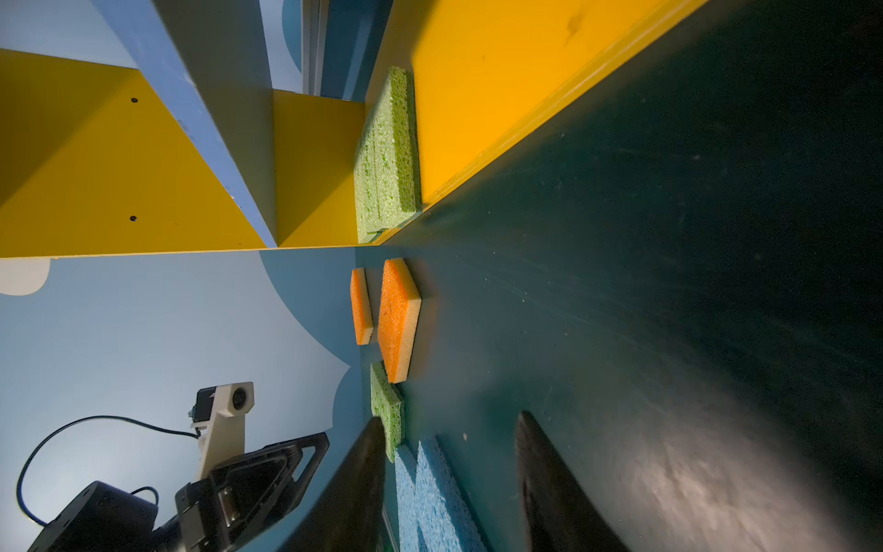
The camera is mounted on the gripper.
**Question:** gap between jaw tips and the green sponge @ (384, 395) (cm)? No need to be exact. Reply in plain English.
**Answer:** From the fingertips, the distance to the green sponge @ (384, 395) comes to 32 centimetres.

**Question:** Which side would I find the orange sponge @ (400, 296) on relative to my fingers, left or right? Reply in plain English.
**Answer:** Relative to my fingers, the orange sponge @ (400, 296) is on my left.

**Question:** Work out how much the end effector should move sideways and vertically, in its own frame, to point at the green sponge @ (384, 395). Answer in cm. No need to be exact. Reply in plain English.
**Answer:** To center the green sponge @ (384, 395) on the tool axis, the gripper moves 7 centimetres to the left and 23 centimetres down.

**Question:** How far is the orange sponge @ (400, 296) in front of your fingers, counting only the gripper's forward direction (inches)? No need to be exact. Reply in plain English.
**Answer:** The axial distance from the jaws to the orange sponge @ (400, 296) is 8 inches.

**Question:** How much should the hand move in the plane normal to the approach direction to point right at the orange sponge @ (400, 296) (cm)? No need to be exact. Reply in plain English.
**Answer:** The alignment correction needed for the orange sponge @ (400, 296) in the gripper frame is 4 centimetres to the left and 8 centimetres down.

